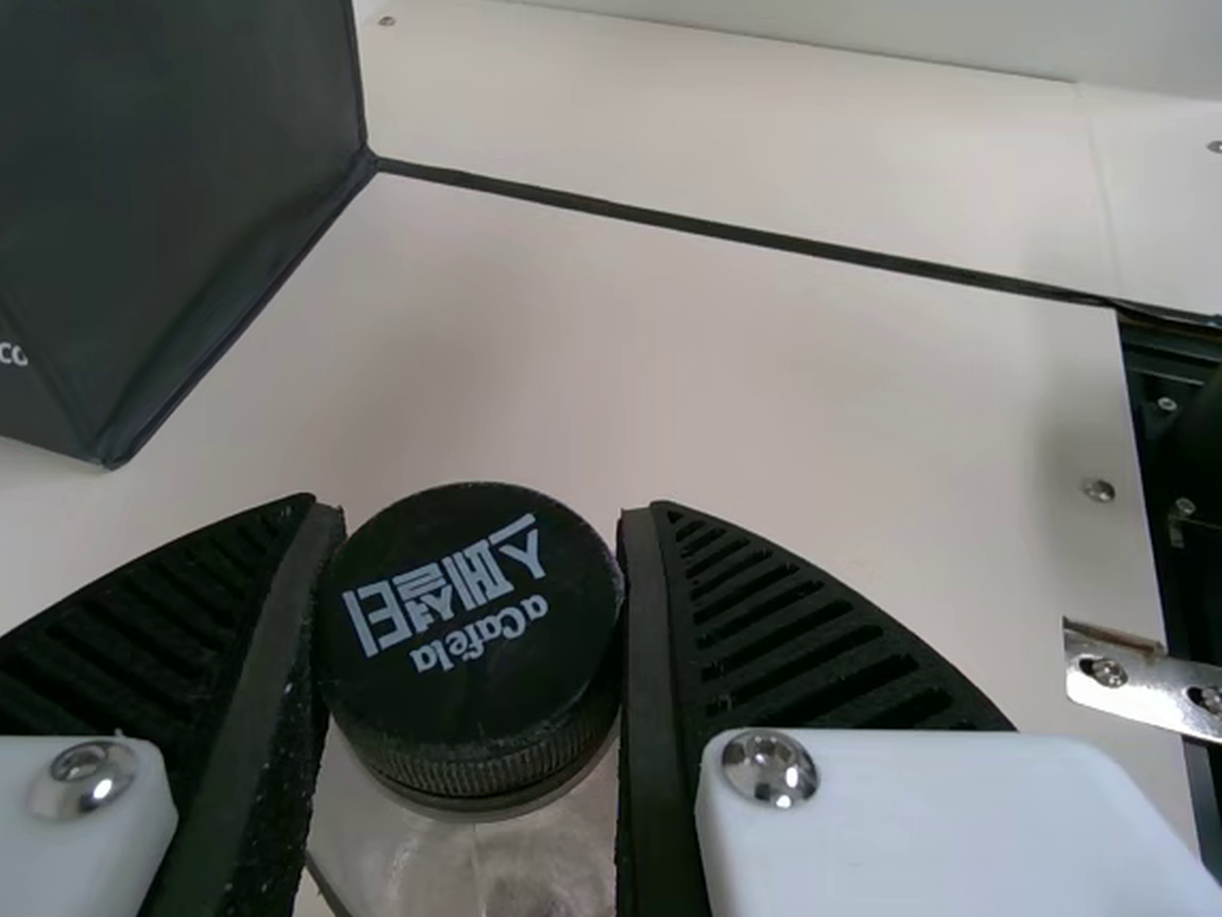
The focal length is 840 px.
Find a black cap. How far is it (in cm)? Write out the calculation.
Location: (470, 604)
Endpoints: (469, 485), (469, 807)
Span in the image = 807 - 485 = 322 px
Actual span ~ 4.2 cm
Distance = focal length * actual span / span in the image = 840 * 4.2 / 322 = 11.0 cm
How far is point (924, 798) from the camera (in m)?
0.065
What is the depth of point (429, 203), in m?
0.538
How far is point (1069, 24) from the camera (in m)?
0.621
